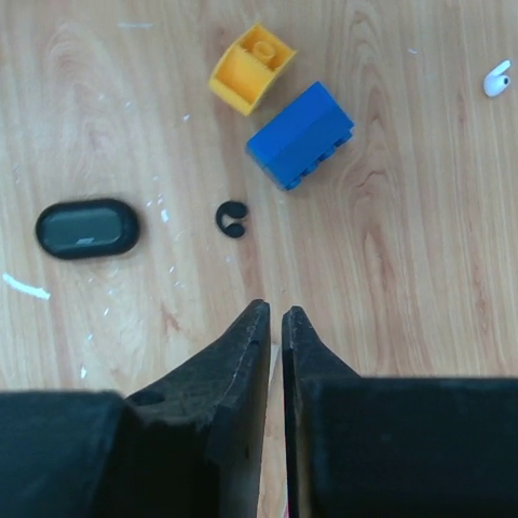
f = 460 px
Q1. For my lab report, what is the width of the yellow block at <253, 64>? Give it in mm. Use a full sentence.
A1. The true width of the yellow block at <253, 64> is 33 mm.

Q2. hey which is further back, the white earbud or the yellow block at <253, 64>
Use a full sentence.
A2. Depth comparison of the white earbud and the yellow block at <253, 64>: the farther is the white earbud.

Q3. What's the length of the vector from the white earbud at <498, 81> to the yellow block at <253, 64>? Give it in mm. Use a full sentence.
A3. The distance from the white earbud at <498, 81> to the yellow block at <253, 64> is 188 mm.

